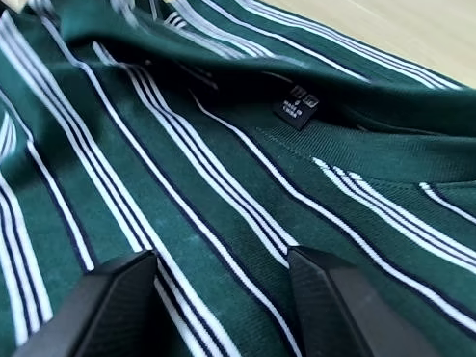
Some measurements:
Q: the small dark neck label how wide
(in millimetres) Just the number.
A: 15
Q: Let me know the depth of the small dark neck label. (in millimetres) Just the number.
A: 134
